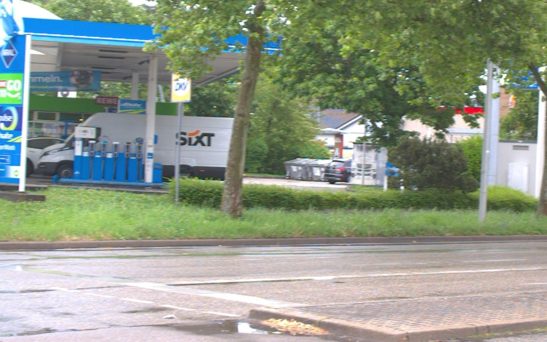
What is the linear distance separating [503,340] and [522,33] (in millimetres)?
14882

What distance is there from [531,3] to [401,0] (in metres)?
2.60

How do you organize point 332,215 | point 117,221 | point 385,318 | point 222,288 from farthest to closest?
1. point 332,215
2. point 117,221
3. point 222,288
4. point 385,318

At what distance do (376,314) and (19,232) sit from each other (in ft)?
38.8

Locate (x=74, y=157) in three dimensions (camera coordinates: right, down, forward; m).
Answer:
(-6.96, -0.46, 45.25)

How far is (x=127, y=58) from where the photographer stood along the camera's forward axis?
49.9 meters

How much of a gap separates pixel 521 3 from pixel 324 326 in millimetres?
15662

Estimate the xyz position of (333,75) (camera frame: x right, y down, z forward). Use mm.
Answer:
(2590, -4045, 55622)

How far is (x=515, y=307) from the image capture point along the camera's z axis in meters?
14.3

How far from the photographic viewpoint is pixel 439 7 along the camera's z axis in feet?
79.8

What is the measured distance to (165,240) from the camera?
25127 millimetres

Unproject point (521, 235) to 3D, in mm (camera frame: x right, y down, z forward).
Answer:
(6226, 1601, 32674)

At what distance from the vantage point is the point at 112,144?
45.5m

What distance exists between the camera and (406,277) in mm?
19167

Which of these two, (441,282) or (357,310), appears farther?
(441,282)

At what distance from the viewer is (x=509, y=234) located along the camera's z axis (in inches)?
1275

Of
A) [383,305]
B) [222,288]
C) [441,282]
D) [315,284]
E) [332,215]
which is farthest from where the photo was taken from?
[332,215]

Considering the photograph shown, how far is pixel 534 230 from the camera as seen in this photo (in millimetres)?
33427

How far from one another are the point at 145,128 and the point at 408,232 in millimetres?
17739

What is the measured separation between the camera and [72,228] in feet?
80.0

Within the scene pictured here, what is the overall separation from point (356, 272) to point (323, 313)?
6.52 meters

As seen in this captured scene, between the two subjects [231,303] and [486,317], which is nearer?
[486,317]

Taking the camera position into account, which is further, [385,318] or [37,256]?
[37,256]
